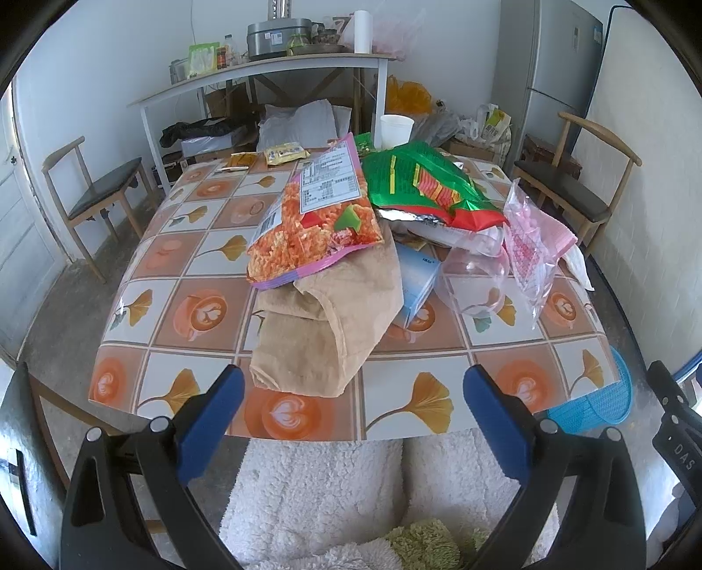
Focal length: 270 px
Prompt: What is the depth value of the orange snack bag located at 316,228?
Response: Looks like 0.213 metres.

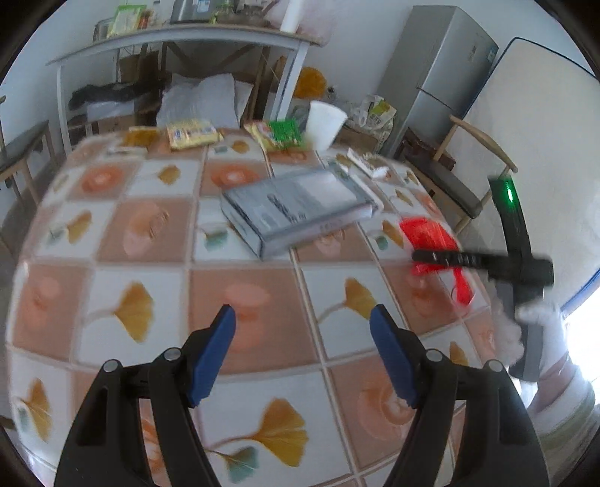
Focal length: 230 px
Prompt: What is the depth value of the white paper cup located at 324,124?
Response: Looks like 0.366 metres.

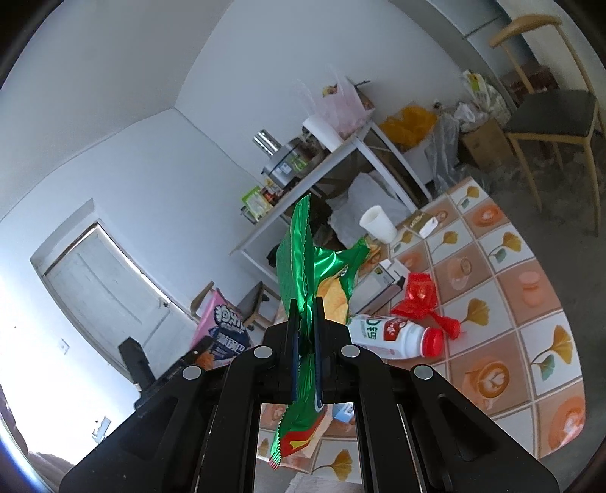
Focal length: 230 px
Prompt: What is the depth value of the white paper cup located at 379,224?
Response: Looks like 0.575 metres.

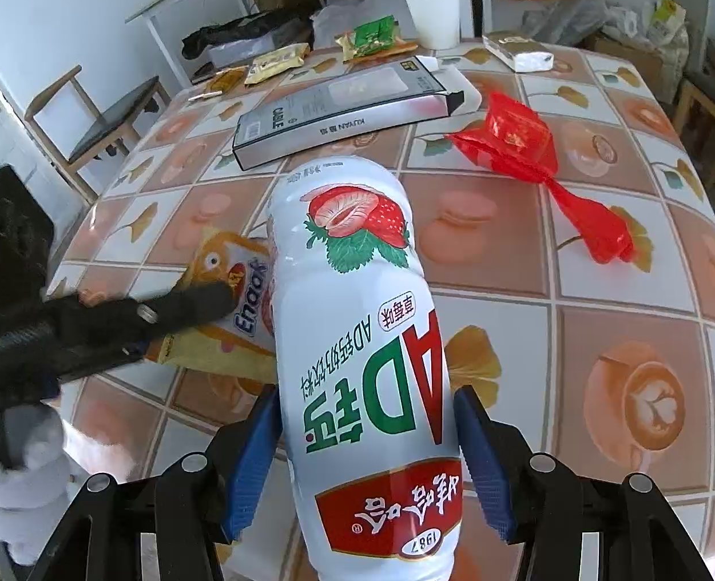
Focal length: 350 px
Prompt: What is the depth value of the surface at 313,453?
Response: Looks like 0.095 metres.

